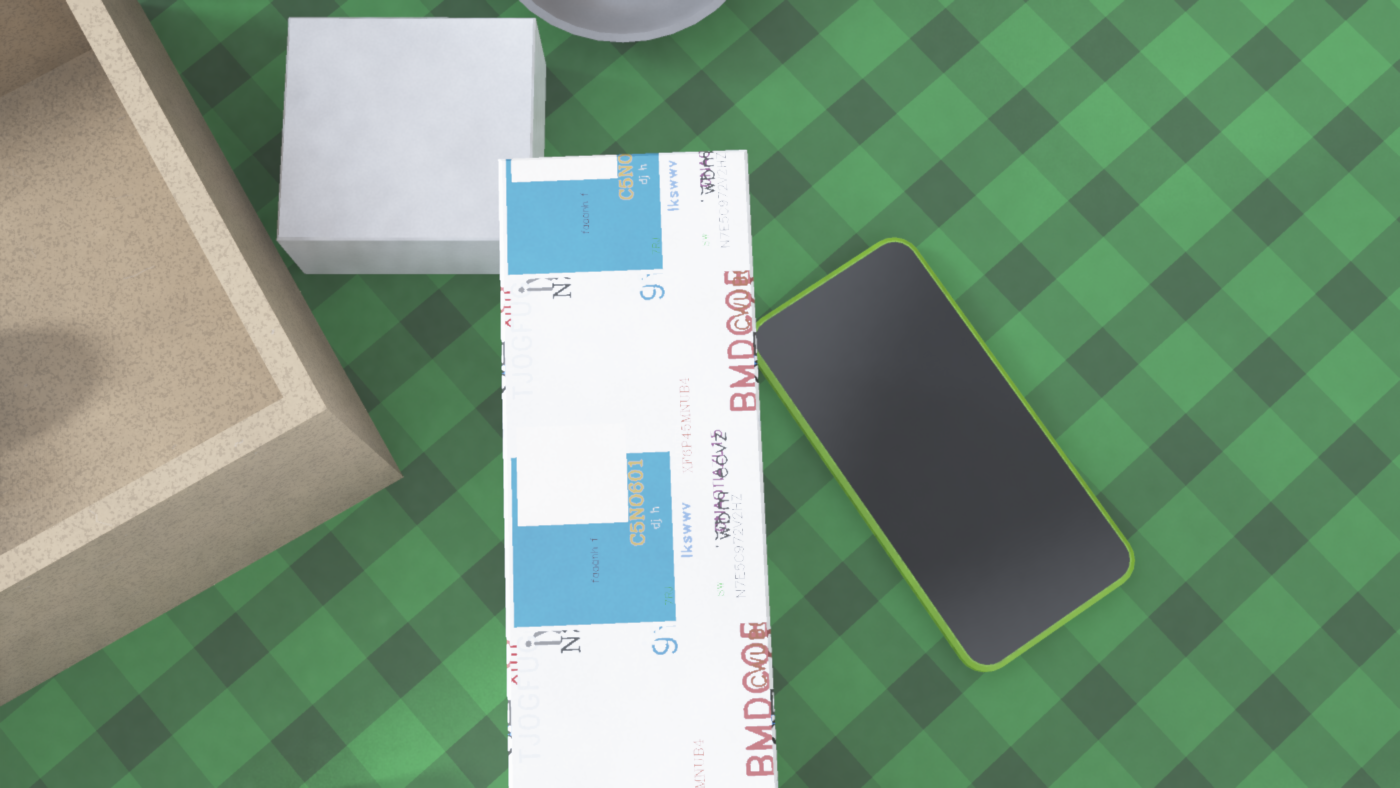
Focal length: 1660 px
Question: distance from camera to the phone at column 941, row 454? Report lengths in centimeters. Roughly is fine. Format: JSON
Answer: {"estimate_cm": 56}

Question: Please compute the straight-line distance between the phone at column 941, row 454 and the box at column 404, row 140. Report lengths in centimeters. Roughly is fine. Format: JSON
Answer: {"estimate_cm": 21}

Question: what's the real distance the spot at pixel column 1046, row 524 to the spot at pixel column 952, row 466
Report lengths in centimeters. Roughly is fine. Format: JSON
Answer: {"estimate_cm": 4}

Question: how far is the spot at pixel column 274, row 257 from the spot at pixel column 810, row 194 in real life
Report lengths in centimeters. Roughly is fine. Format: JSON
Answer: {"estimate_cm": 19}

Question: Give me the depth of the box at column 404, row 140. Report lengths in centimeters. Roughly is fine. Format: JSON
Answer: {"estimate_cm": 55}

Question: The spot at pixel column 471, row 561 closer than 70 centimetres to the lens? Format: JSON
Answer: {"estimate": true}

